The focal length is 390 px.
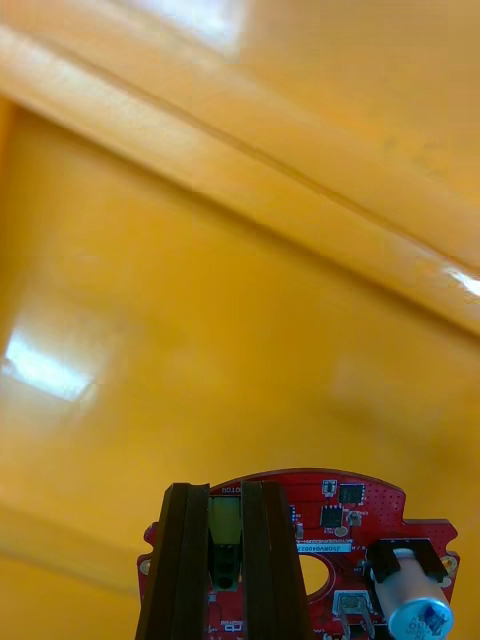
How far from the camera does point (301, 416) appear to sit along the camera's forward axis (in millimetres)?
208

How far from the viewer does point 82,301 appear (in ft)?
0.62

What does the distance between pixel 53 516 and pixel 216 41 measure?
270 mm

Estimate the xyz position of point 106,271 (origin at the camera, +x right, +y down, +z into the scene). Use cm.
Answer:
(-5.7, -1.8, 18.2)

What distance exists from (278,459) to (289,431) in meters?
0.02

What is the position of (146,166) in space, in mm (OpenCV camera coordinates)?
(-35, -60, 163)

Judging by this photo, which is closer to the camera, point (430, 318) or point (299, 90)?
point (299, 90)

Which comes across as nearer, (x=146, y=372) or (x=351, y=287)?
(x=351, y=287)

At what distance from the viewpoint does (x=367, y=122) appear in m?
0.15

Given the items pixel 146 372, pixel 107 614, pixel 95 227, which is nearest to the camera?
pixel 95 227

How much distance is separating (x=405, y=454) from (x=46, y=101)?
0.793 feet

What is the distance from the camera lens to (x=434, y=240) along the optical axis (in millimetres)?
170

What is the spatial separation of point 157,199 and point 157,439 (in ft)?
0.42

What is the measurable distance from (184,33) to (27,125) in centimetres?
7.3

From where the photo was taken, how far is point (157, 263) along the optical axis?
179 mm

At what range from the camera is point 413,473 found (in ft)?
0.72

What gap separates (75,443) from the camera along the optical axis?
0.720 ft

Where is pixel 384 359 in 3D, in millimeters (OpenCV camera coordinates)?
(76, 24, 194)

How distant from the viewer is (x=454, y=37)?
0.14 metres

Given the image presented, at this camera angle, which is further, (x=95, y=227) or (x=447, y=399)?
(x=447, y=399)

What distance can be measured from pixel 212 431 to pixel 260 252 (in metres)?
0.10

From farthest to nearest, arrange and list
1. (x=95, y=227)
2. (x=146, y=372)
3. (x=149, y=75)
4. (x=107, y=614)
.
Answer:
(x=107, y=614)
(x=146, y=372)
(x=95, y=227)
(x=149, y=75)

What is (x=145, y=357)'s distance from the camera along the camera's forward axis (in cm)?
19.8
